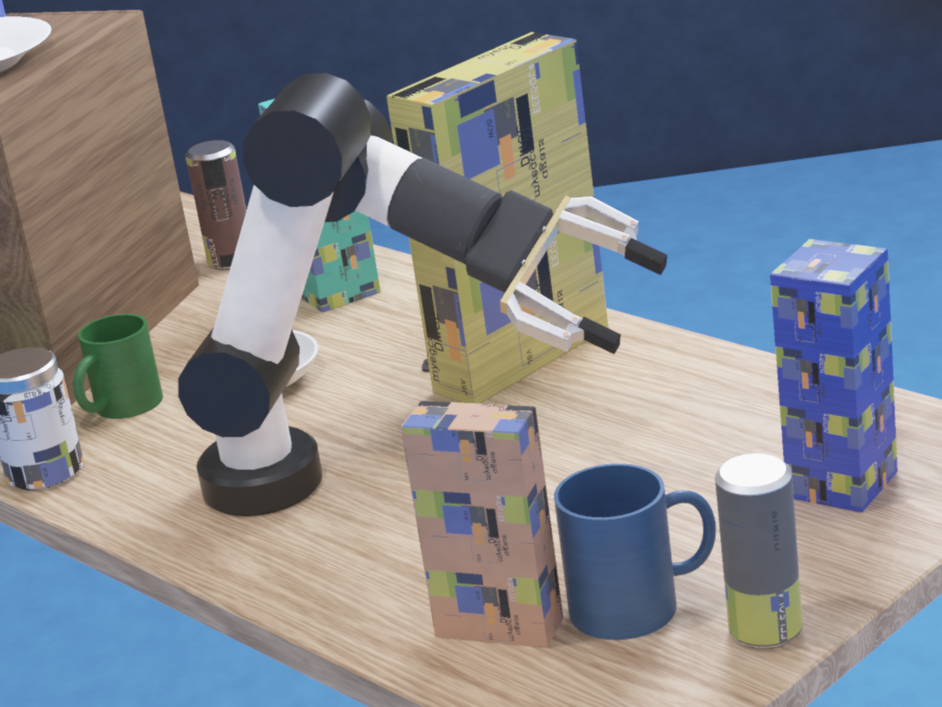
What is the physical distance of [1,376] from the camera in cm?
175.7

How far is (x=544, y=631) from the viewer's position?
146.9 cm

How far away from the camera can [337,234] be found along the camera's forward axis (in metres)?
2.049

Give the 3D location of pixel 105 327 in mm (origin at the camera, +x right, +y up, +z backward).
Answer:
(-350, 25, -1934)

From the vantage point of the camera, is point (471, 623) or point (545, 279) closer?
point (471, 623)

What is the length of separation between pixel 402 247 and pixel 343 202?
2528 millimetres

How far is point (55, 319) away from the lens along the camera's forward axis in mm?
1920

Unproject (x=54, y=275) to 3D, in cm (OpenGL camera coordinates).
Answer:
(-39.4, 7.4, -191.6)

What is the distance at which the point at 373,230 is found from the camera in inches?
167.76

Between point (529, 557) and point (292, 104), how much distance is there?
0.395 m

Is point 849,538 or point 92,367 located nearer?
point 849,538

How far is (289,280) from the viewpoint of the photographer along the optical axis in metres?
1.629

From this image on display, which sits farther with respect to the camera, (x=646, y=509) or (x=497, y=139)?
(x=497, y=139)

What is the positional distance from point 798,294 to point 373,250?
25.64 inches

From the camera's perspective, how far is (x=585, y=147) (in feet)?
6.119

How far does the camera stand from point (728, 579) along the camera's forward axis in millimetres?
1427

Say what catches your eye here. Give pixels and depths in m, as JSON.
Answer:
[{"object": "mug", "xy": [118, 367], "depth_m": 1.887}]

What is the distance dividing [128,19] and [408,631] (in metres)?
0.799
